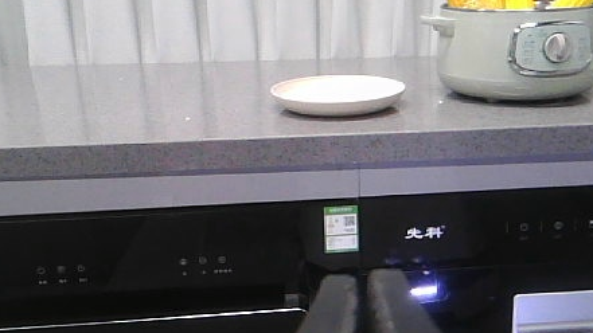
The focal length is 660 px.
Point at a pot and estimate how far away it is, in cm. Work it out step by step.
Position in the image: (541, 51)
Edges: (517, 10), (523, 99)
Apparent span = √((523 − 517)² + (99 − 10)²) = 89 px
Actual span ≈ 12.3 cm
Depth = focal length × actual span / apparent span = 660 × 12.3 / 89 = 91.2 cm
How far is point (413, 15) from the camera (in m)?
1.408
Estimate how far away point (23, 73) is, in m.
1.302
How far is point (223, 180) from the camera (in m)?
0.823
